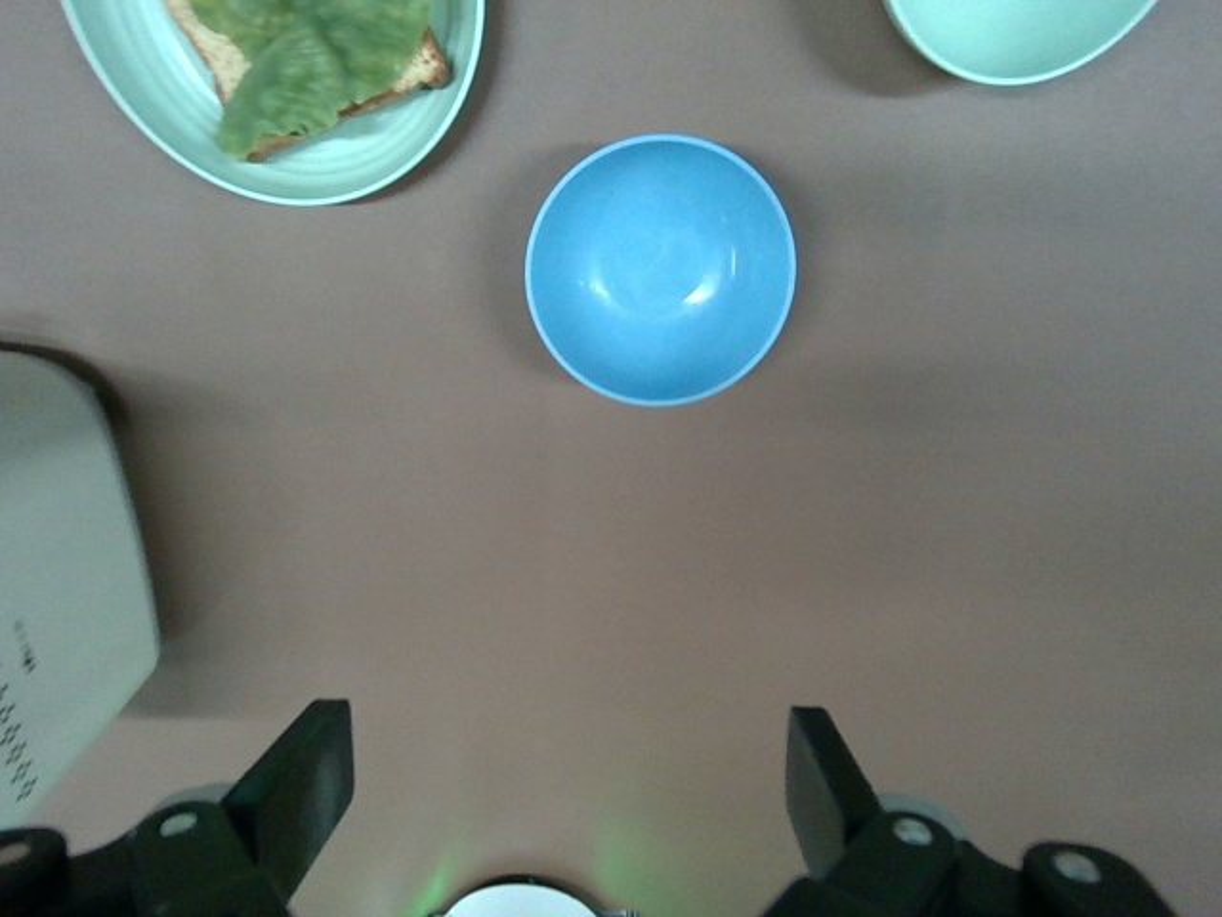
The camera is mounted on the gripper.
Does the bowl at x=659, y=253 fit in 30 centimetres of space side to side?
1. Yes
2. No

1

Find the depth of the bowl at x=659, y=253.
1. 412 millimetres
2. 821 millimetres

1

